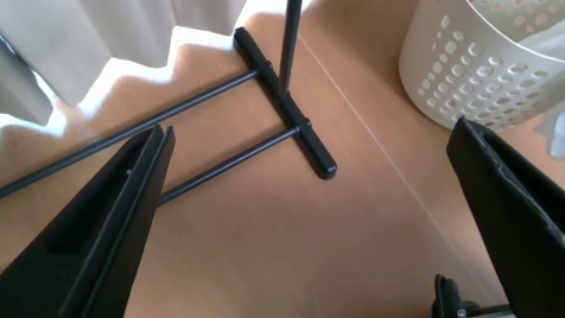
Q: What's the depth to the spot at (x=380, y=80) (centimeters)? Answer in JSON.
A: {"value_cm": 93}
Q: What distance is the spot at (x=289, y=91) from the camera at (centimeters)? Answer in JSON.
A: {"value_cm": 87}
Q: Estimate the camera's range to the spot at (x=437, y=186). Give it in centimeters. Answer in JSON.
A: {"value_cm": 84}
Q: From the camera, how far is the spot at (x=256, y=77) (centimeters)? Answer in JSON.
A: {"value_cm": 91}
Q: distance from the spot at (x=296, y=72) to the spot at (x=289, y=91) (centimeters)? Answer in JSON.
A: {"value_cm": 8}
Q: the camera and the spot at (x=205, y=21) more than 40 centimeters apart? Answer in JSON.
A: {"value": true}
